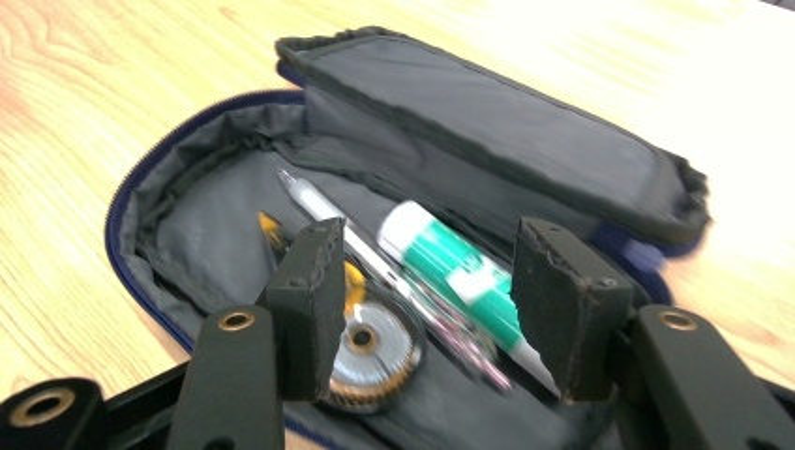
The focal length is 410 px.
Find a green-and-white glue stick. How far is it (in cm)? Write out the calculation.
Position in the image: (467, 278)
Edge pixels: (465, 314), (501, 271)
Apparent span = sqrt((501 - 465)^2 + (314 - 271)^2) = 56 px
Actual span: about 2.2 cm
Distance = focal length * actual span / apparent span = 410 * 2.2 / 56 = 16.1 cm
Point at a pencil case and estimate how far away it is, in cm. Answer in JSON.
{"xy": [404, 126], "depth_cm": 18.2}
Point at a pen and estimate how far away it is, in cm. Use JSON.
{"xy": [445, 329], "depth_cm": 16.6}
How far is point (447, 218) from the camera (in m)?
0.194
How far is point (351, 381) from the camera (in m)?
0.154
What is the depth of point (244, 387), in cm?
5.4
